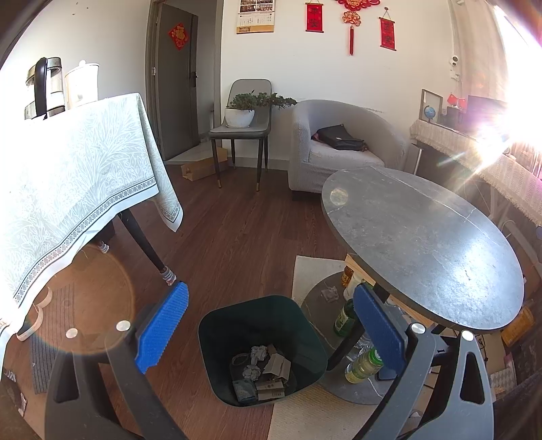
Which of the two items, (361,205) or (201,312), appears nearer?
(361,205)

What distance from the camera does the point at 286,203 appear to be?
53.32 inches

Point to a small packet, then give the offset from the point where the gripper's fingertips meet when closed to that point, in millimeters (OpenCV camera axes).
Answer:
(244, 390), offset (-67, 427, 307)

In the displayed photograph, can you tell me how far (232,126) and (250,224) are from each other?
765 millimetres

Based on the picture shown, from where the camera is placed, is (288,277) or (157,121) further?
(157,121)

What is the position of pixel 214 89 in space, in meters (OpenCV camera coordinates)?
(-0.481, -1.190, 1.519)

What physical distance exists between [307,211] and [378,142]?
67.2 cm

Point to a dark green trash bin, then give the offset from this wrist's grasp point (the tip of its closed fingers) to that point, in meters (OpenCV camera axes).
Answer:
[305,338], offset (0.082, 0.221, 0.279)

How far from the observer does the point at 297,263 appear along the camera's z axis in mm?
914

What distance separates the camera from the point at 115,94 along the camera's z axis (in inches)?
47.79

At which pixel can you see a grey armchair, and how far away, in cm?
(334, 159), 111.0 cm

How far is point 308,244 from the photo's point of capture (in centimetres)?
102.3

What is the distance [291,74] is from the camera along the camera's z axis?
4.451 ft

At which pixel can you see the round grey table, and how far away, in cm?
(423,244), 23.2 cm

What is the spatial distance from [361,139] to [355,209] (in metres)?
1.303

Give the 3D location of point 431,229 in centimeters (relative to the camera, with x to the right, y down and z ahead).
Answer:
(26.4, 0.8, 26.2)

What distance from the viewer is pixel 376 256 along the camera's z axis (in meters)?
0.216

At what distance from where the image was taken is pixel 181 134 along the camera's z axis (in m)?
2.301

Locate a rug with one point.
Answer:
(312, 413)

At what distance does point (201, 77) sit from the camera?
2180 millimetres

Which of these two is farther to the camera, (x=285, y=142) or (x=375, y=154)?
(x=285, y=142)

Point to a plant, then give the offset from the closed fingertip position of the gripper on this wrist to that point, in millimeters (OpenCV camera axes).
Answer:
[244, 125], offset (-177, -747, 1250)

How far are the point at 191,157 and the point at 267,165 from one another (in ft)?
3.203
